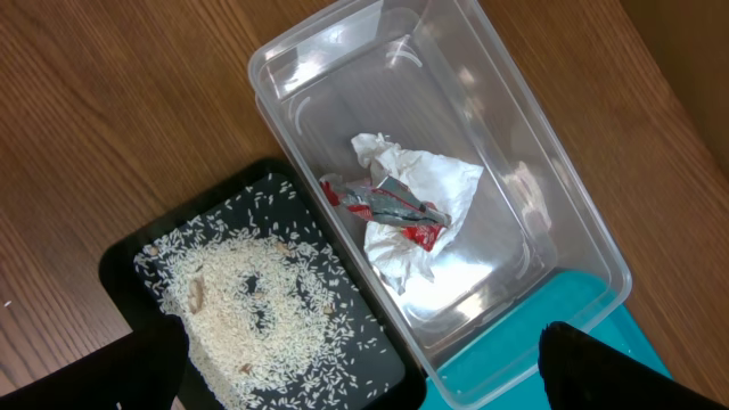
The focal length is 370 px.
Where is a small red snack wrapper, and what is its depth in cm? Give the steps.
Pixel: (385, 204)
Endpoints: (375, 221), (396, 179)
Span in pixels = √((396 − 375)² + (221 − 179)²) = 47 px
Real span ≈ 3.8 cm
Distance = focal length × real span ÷ span in pixels = 370 × 3.8 ÷ 47 = 29.9 cm
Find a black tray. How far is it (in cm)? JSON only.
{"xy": [134, 297], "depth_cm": 33.9}
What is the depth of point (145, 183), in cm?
35.3
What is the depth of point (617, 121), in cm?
42.6
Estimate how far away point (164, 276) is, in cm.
34.8
